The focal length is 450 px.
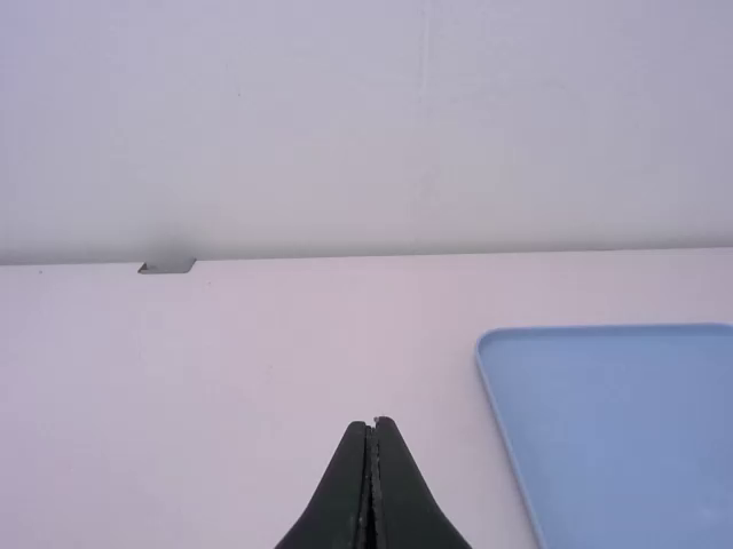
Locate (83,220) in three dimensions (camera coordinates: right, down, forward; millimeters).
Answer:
(-367, -77, 574)

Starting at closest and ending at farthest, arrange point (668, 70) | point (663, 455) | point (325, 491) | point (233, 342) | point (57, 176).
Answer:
point (325, 491) → point (663, 455) → point (233, 342) → point (668, 70) → point (57, 176)

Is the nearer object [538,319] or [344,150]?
[538,319]

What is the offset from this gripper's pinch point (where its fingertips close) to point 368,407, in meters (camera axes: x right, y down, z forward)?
(-0.001, 0.068, 0.266)

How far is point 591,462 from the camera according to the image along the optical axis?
307 mm

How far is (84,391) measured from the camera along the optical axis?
38.0 cm

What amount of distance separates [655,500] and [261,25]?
1.743 ft

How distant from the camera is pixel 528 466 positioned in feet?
1.008

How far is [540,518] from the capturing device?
0.905 ft

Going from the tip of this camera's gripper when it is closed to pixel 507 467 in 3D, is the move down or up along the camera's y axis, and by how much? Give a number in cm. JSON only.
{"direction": "down", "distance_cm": 9.6}

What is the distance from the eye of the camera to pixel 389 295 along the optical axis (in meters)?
0.502

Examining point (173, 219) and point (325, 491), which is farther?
point (173, 219)

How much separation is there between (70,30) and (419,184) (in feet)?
1.348

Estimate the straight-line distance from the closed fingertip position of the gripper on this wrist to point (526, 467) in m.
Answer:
0.255

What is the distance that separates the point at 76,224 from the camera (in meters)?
0.577

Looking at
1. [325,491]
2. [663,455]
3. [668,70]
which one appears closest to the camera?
[325,491]

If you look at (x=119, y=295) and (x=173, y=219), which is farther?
(x=173, y=219)

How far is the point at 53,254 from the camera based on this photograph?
59.7 centimetres

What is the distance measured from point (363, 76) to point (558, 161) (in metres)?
0.253

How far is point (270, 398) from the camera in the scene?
1.220 ft

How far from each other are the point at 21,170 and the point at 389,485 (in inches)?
25.92

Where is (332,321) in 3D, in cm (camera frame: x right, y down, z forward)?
(-3.6, 4.3, 46.1)

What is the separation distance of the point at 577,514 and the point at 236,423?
0.806 ft

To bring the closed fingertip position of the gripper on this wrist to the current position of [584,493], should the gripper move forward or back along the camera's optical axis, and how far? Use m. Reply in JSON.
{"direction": "forward", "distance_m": 0.192}

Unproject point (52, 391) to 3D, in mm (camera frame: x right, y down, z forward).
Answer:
(-271, 96, 381)

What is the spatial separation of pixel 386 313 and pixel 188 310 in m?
0.213

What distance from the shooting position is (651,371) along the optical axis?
384mm
